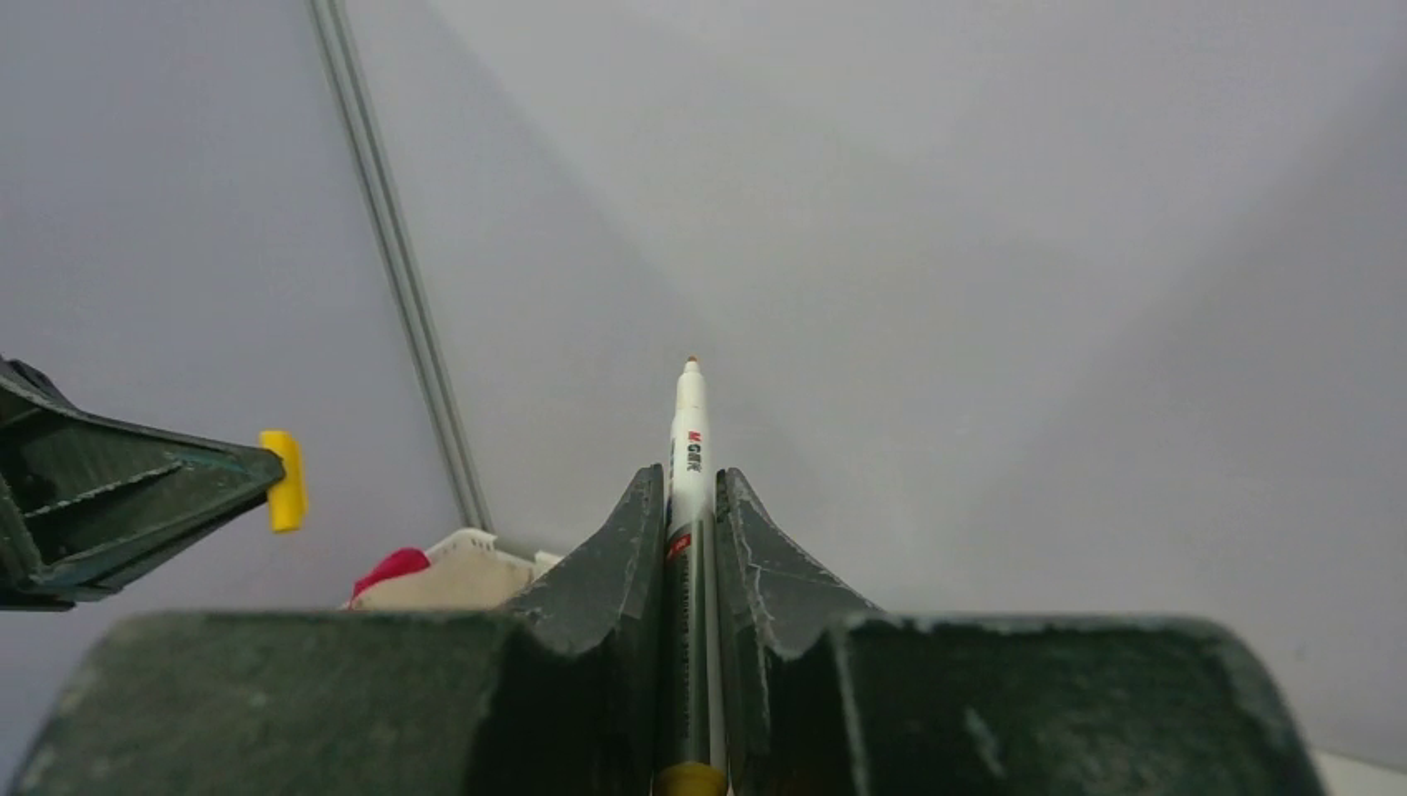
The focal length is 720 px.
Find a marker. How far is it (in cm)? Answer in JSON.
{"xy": [691, 506], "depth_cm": 13.0}
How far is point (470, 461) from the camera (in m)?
1.057
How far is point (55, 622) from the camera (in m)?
0.667
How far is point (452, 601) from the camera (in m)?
0.807
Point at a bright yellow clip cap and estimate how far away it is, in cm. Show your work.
Pixel: (291, 490)
Edge pixels: (278, 430), (291, 530)
Size in the image = √((291 − 278)² + (530 − 430)²) = 101 px
Physical size ≈ 4.2 cm
Depth = focal length × physical size / size in the image = 720 × 4.2 / 101 = 29.9 cm
